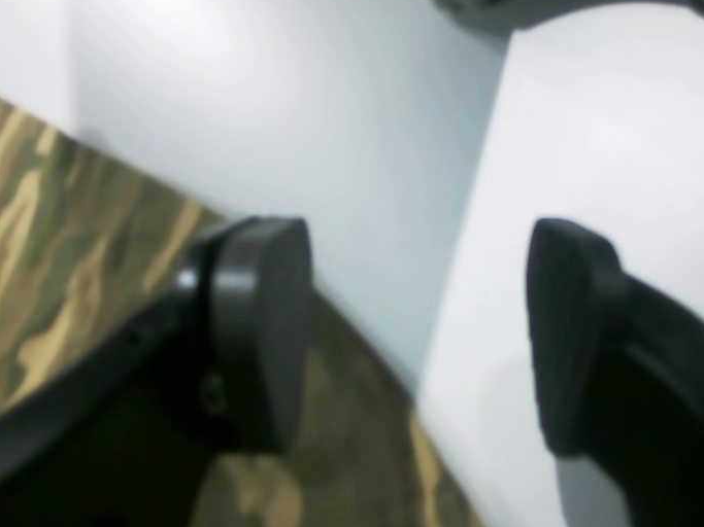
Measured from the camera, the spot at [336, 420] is 7 inches away.
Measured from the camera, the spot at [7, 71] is 13 inches away.
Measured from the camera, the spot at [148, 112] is 10 inches away.
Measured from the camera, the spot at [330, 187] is 8 inches away.
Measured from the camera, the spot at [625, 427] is 3 inches away.
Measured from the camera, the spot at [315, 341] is 7 inches away.
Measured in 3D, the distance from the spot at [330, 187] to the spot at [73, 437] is 6 inches.
